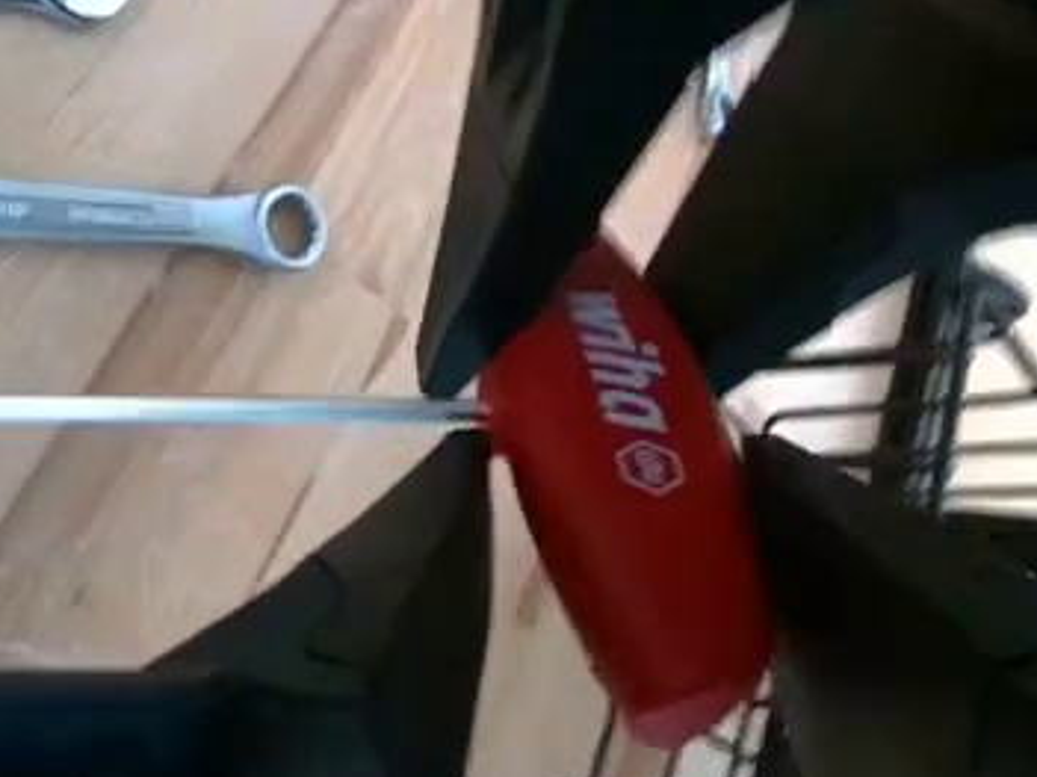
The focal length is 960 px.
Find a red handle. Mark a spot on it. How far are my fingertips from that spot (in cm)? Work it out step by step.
Where the fingertips would meet: pixel (621, 482), depth ≈ 10.9 cm
Red handle: pixel (592, 385), depth ≈ 10.6 cm
Forward = object depth - fingertip depth = 10.6 - 10.9 = -0.3 cm
Right of the fingertips ≈ -0.3 cm
Down from the fingertips ≈ -1.1 cm
Straight-line distance = sqrt(forward^2 + right^2 + down^2) = sqrt((-0.3)^2 + (-0.3)^2 + (-1.1)^2) = 1.2 cm
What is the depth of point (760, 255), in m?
0.122
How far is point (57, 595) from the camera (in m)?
0.180
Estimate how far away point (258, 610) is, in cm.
6.5
